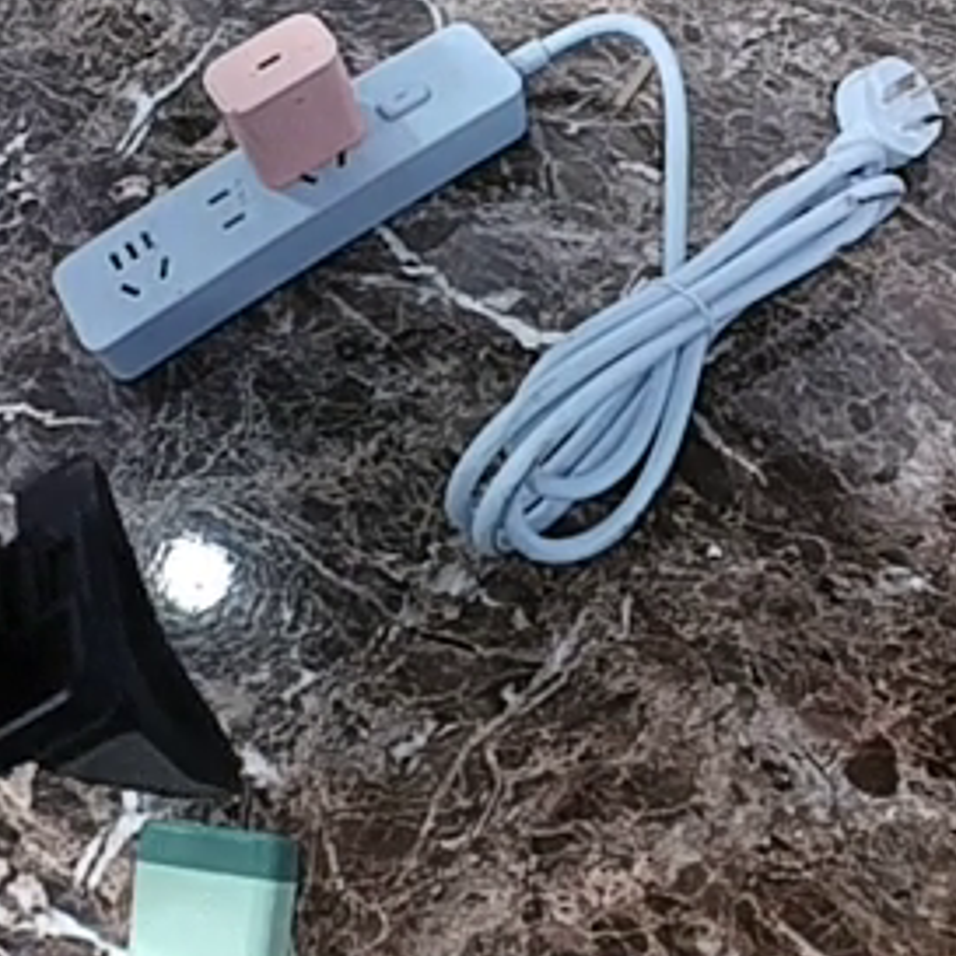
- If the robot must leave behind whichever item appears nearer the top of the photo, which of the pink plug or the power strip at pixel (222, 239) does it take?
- The power strip.
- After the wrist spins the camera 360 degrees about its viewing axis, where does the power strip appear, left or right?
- Left.
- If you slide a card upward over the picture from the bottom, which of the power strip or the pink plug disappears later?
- The pink plug.
